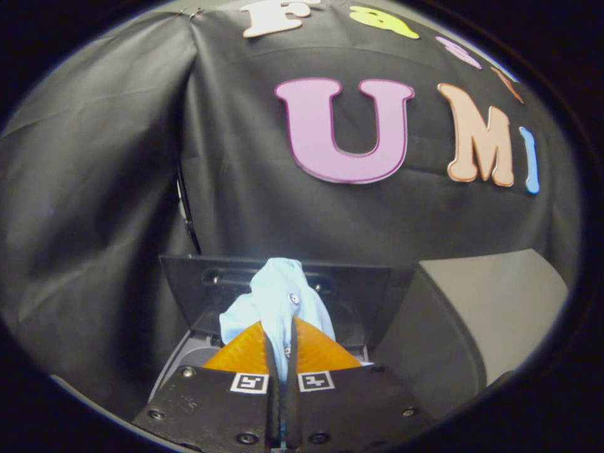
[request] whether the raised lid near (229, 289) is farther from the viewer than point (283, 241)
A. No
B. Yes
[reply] A
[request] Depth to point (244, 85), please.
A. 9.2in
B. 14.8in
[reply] B
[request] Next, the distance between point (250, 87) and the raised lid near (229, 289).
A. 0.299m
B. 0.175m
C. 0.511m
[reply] C
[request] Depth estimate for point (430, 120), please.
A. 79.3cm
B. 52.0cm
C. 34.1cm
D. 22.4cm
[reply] C
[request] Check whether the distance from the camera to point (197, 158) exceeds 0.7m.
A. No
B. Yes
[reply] A
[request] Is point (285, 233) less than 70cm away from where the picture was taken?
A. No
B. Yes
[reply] B
